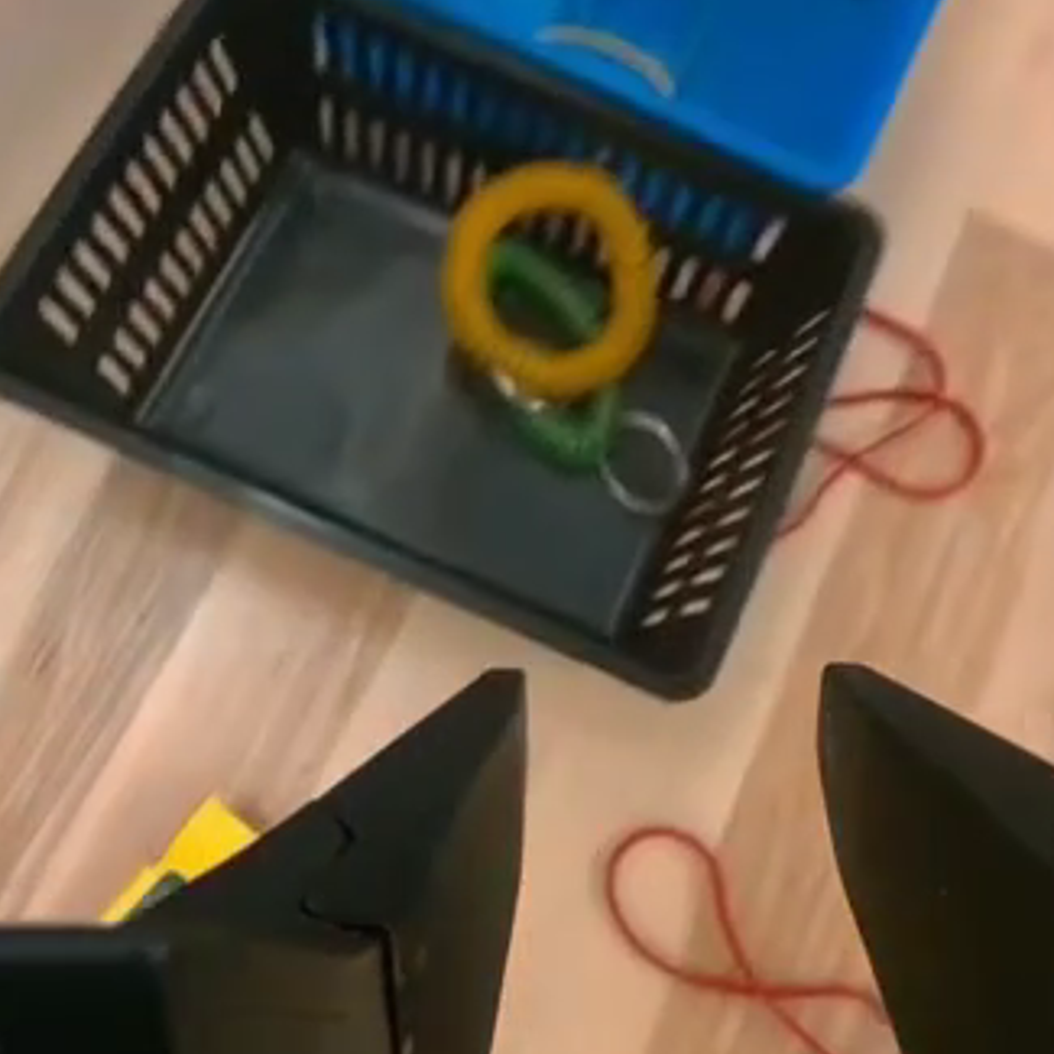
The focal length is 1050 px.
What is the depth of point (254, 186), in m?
0.258
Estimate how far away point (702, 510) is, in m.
0.237
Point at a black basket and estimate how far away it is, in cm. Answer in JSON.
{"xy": [205, 322], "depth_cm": 25.5}
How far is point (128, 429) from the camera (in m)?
0.200
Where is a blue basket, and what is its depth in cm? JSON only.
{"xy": [747, 34], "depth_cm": 29.1}
